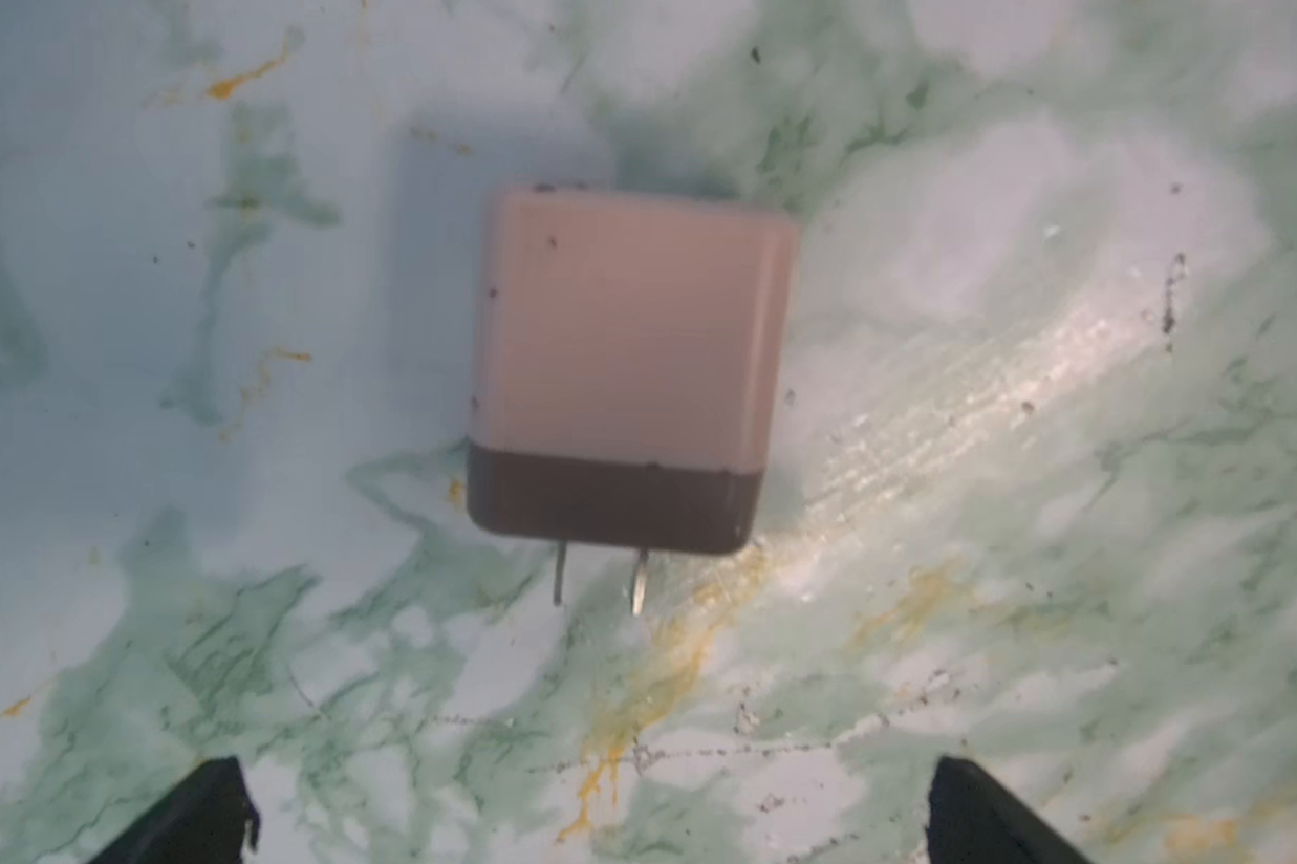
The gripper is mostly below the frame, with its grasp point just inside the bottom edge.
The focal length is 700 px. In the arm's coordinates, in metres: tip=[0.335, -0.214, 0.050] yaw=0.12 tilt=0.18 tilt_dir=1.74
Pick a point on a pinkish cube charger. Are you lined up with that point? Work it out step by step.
Pinkish cube charger: pixel (633, 290)
Spot straight below the gripper: (573, 625)
Offset right in the picture ≈ 0.009 m
Offset up in the picture ≈ 0.062 m
Picture right, in the arm's axes = (cos(yaw), sin(yaw)) = (cos(0.12), sin(0.12)) = (0.993, 0.120)
Picture up, in the arm's axes = (-sin(yaw), cos(yaw)) = (-0.120, 0.993)
Move = offset right × picture right + offset up × picture up = 0.009 × (0.993, 0.120) + 0.062 × (-0.120, 0.993) = (0.001, 0.063) m
Target = tip + move = (0.335, -0.214) + (0.001, 0.063) = (0.336, -0.151) m
Distance to move = √(0.001² + 0.063²) = 0.063 m
Lined up (within 0.02 m)? 0.063 ≥ 0.02, so no
